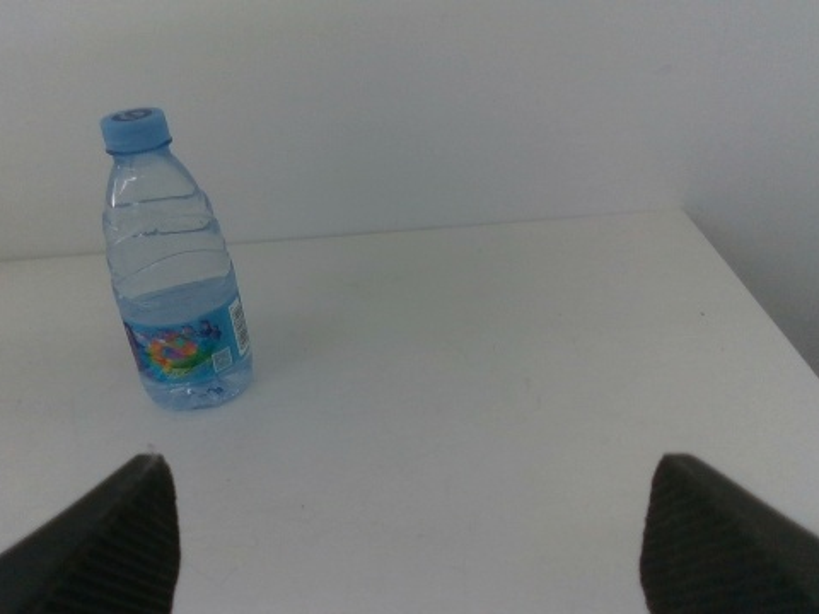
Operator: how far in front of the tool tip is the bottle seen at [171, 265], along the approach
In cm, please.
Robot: Close to 29.2 centimeters.
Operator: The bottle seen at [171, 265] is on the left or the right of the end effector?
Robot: Left!
